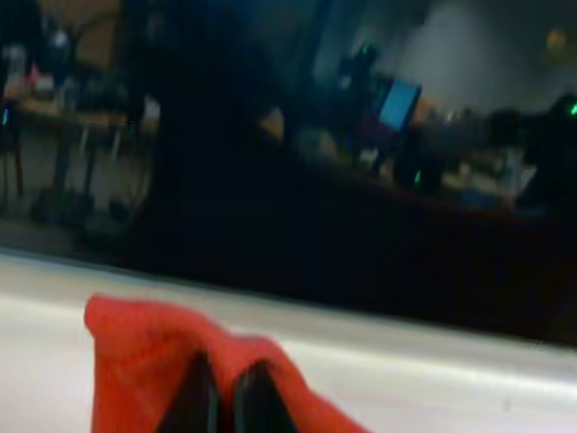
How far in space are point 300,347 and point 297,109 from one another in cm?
17.1

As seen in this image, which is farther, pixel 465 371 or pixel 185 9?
pixel 465 371

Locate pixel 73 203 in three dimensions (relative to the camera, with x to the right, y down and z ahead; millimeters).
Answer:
(-154, -9, 337)

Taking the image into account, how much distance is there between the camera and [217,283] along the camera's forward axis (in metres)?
0.380

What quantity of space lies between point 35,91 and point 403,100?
25.3 cm

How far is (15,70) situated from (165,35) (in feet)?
0.331

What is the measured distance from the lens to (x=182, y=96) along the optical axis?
0.325m

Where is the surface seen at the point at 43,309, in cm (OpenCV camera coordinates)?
(-16.5, 6.3, 31.6)

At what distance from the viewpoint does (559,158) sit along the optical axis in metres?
0.395

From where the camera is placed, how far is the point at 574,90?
1.236 feet

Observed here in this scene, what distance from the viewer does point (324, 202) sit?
372mm

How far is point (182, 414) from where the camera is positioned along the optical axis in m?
0.068

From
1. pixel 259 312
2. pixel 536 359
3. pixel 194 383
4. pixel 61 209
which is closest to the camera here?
pixel 194 383

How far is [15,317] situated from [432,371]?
0.999 feet

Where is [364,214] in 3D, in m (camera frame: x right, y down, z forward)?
(0.056, -0.002, 0.382)

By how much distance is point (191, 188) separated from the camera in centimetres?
35.0

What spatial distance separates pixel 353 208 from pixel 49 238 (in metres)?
0.226

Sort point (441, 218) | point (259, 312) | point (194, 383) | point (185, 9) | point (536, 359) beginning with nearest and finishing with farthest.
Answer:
point (194, 383) → point (185, 9) → point (259, 312) → point (441, 218) → point (536, 359)

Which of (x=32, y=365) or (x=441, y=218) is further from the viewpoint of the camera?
(x=441, y=218)

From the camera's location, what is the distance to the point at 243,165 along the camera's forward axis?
350mm

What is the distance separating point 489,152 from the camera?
0.383 meters

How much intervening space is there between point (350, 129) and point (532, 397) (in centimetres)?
26.0
